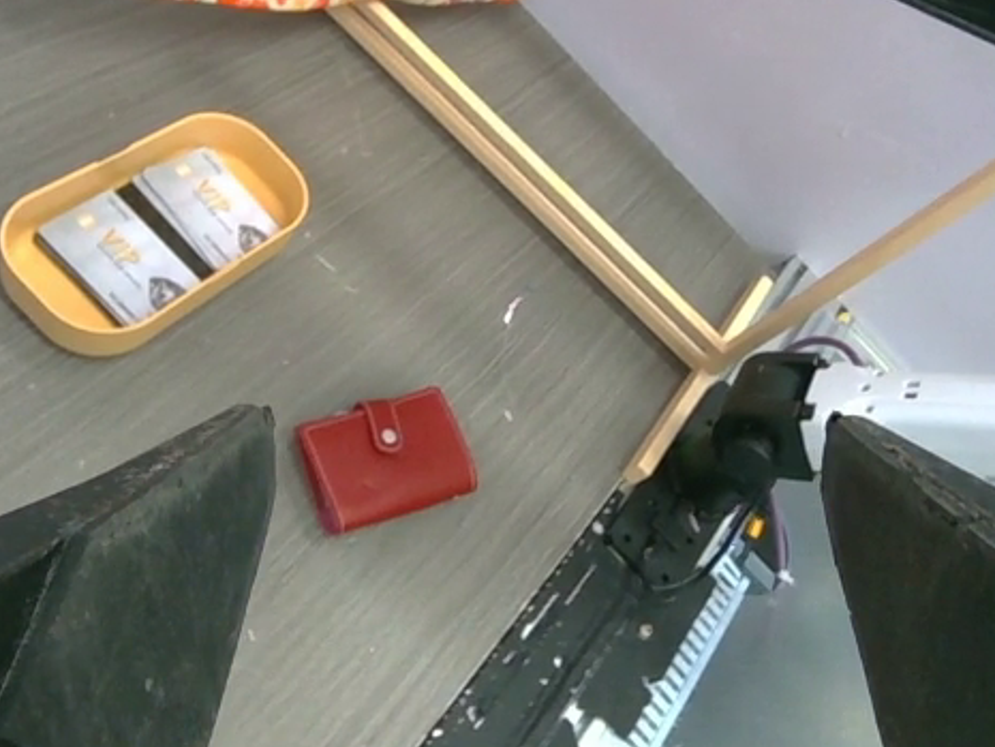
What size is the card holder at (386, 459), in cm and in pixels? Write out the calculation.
Physical span ≈ 10.7 cm
Edges: (309, 481), (462, 433)
Span in pixels = √((462 - 309)² + (481 - 433)²) = 160 px
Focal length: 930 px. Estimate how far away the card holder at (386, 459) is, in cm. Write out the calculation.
Depth = focal length · physical span / span in pixels = 930 · 10.7 / 160 = 62.2 cm
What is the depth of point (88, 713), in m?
0.088
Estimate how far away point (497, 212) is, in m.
0.769
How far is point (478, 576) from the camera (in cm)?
60.9
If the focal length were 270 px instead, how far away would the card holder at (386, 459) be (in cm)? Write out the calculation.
Depth = focal length · physical span / span in pixels = 270 · 10.7 / 160 = 18.1 cm
